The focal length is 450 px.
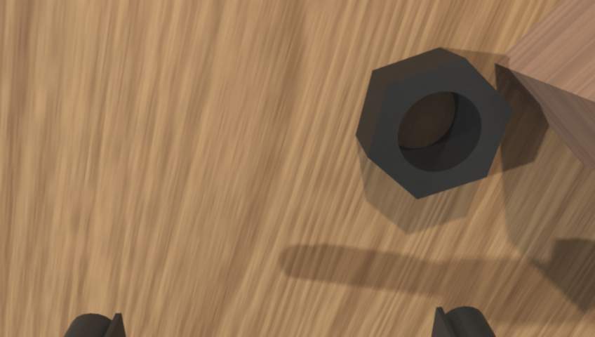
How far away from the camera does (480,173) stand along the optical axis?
0.453 ft

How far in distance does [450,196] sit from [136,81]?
0.377ft

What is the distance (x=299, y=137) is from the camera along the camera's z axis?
15.2 centimetres

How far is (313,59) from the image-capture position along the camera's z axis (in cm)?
14.2

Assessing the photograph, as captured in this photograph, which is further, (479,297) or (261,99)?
(479,297)

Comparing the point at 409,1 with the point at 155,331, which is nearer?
the point at 409,1

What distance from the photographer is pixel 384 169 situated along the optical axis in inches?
5.34

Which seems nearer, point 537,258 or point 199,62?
point 199,62

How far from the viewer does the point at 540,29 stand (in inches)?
5.41

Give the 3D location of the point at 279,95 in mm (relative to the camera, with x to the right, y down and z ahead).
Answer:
(-6, -24, 146)

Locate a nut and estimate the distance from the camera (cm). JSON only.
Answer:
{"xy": [461, 140], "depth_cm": 14.3}

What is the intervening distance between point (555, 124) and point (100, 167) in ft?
0.497

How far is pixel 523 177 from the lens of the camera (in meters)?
0.163

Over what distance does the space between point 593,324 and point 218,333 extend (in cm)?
16.0

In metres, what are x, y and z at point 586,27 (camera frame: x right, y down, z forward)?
(0.078, -0.038, 0.120)

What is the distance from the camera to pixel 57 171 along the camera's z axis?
0.151 metres

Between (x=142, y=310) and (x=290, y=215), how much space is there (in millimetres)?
71

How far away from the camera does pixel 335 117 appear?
150 millimetres
